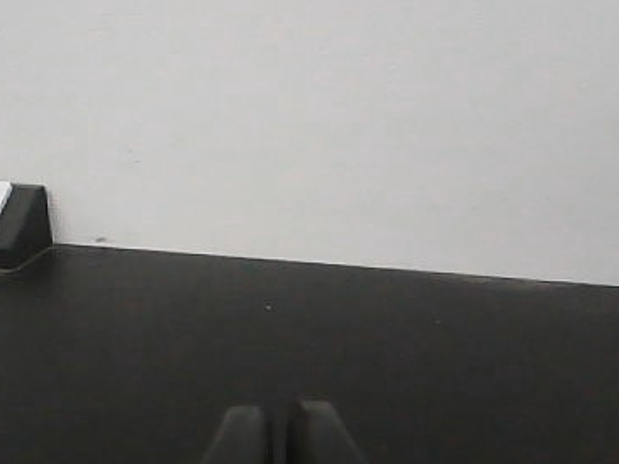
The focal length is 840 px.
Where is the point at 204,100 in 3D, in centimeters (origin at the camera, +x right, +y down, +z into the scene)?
(-10.9, -13.6, 86.3)

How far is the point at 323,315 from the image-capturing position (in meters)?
0.768

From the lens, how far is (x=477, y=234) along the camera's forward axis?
0.868 m

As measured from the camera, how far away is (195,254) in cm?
91.7

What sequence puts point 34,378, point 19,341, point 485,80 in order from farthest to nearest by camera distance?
point 485,80, point 19,341, point 34,378

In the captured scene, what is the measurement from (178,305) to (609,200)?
434mm

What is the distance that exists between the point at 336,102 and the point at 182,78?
6.34 inches

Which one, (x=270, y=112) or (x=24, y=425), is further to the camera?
(x=270, y=112)

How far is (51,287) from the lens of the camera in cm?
81.6

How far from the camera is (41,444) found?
55.9 cm

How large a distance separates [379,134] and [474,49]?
121mm

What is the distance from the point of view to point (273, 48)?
2.732 feet

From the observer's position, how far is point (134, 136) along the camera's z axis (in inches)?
35.02

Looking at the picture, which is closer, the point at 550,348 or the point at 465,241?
the point at 550,348

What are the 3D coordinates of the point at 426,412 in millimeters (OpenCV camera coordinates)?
(86, 133, 614)

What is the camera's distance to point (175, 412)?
1.974ft

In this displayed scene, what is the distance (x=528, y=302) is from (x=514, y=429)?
0.769 feet

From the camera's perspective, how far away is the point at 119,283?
829 mm

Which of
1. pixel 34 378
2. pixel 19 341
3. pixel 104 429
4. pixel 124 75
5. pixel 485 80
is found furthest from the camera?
pixel 124 75

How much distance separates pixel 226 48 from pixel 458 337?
36.6 centimetres

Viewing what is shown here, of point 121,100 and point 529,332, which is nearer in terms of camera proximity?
point 529,332

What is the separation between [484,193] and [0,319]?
1.580ft

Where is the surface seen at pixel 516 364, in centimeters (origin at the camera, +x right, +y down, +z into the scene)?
(16.9, 10.9, 69.0)
